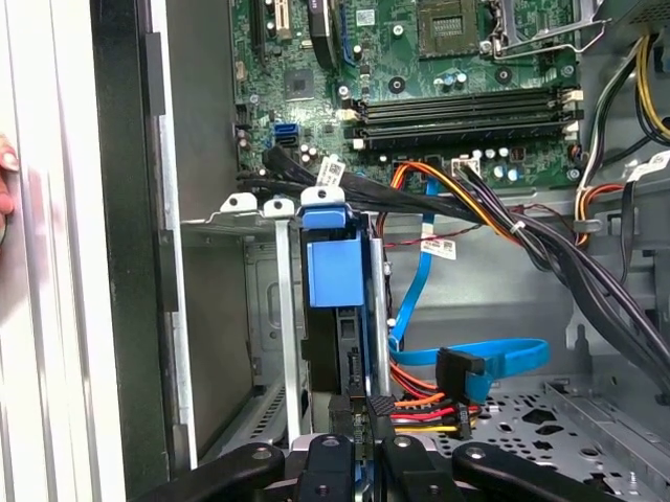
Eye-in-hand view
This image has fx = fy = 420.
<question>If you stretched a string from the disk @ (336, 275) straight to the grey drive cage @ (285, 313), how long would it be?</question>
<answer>26 mm.</answer>
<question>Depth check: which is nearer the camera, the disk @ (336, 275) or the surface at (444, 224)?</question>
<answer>The disk @ (336, 275).</answer>
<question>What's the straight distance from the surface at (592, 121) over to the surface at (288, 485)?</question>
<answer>312 mm.</answer>
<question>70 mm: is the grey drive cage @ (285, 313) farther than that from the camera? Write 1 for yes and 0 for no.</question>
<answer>1</answer>
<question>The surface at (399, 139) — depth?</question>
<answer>284 mm.</answer>
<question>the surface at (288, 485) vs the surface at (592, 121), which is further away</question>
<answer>The surface at (592, 121).</answer>
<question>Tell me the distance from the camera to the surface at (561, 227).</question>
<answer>297 mm.</answer>
